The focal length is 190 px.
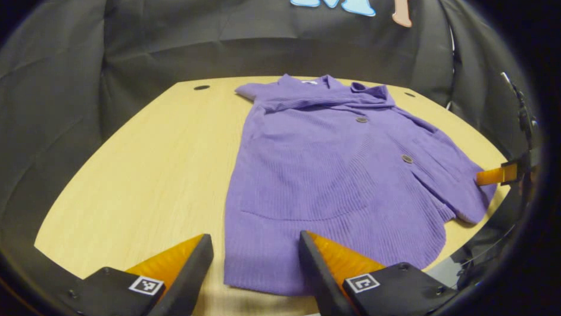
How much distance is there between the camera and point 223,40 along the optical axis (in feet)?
2.022

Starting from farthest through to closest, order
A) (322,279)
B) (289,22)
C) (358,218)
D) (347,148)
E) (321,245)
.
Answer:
1. (289,22)
2. (347,148)
3. (358,218)
4. (321,245)
5. (322,279)

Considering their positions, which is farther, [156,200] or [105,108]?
[105,108]

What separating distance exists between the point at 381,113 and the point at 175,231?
500 mm

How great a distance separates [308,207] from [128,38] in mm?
1047

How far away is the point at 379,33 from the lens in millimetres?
621

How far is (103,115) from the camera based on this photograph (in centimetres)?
65.6

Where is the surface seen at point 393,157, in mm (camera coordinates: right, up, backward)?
(189, -1, -277)

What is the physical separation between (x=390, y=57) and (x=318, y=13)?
0.440 meters

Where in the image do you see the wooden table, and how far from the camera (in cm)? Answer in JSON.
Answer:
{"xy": [159, 172], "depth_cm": 23.0}

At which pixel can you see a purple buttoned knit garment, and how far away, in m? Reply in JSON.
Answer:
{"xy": [326, 172], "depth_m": 0.248}

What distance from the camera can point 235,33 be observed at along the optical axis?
0.601 m

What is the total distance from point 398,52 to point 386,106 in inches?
23.64

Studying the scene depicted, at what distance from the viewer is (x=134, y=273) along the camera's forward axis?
0.064 m

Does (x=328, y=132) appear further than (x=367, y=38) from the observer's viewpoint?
No

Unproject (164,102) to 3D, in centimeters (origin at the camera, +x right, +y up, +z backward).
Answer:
(-34.8, 19.0, -47.5)

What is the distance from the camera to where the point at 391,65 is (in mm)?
748

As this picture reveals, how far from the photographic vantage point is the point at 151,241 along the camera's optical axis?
0.141 meters

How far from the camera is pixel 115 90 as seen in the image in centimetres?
65.3
